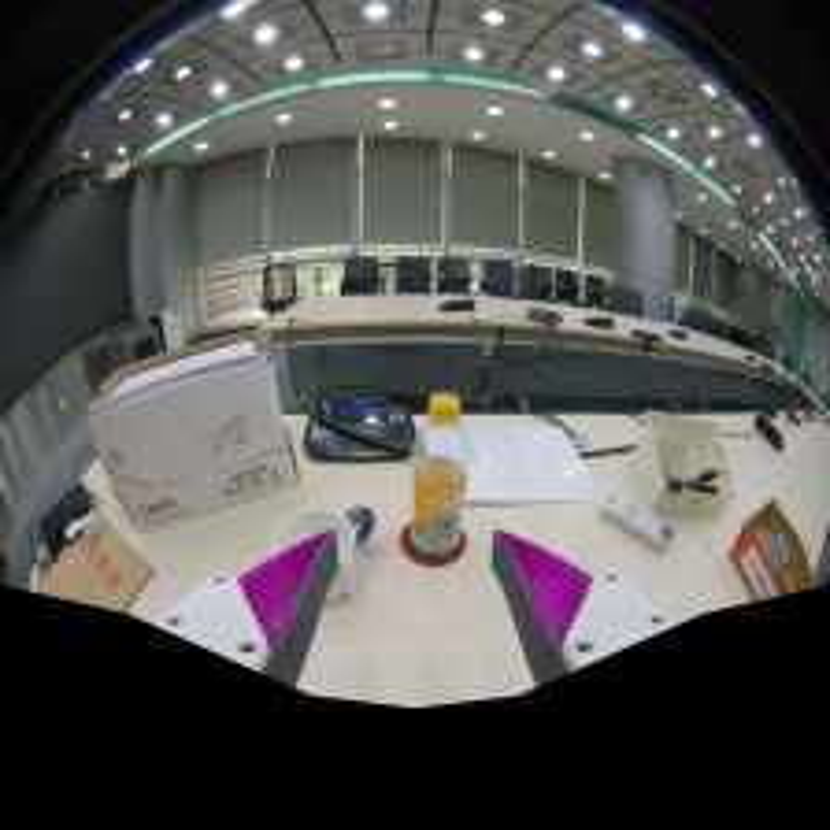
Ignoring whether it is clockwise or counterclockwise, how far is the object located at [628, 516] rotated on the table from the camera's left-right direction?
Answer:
53°
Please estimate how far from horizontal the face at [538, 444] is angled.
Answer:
3°
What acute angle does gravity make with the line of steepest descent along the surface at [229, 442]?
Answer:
3°
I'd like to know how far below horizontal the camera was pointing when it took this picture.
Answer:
29°
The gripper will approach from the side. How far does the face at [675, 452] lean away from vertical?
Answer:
3°
